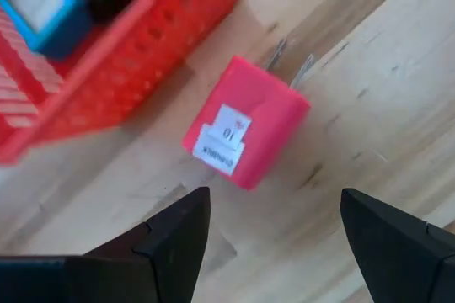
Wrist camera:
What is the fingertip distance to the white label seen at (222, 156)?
3.3 centimeters.
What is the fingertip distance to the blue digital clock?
12.5 centimeters.
